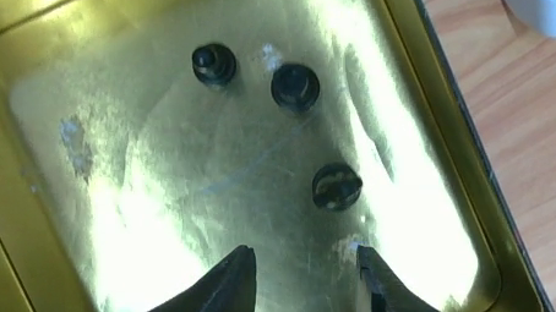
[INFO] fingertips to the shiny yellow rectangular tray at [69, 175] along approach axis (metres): 0.050
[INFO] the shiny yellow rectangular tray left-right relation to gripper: left
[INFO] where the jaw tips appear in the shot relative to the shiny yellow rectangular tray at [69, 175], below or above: below
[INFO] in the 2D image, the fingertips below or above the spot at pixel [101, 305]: above
